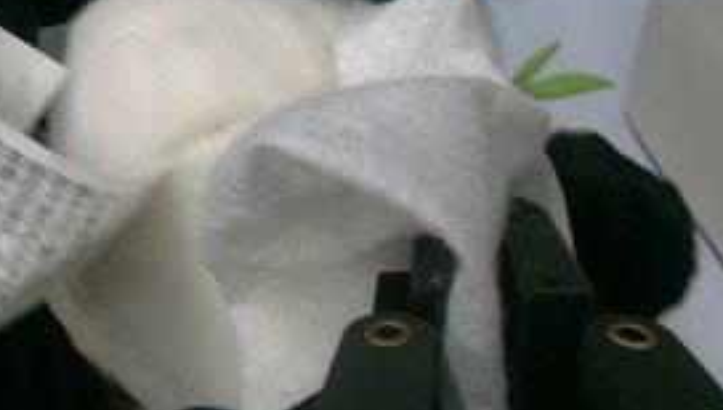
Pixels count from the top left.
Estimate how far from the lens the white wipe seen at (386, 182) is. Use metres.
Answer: 0.080 m
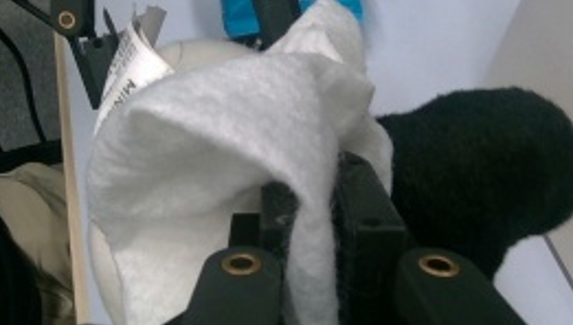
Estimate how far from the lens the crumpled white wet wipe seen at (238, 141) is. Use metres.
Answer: 0.077 m
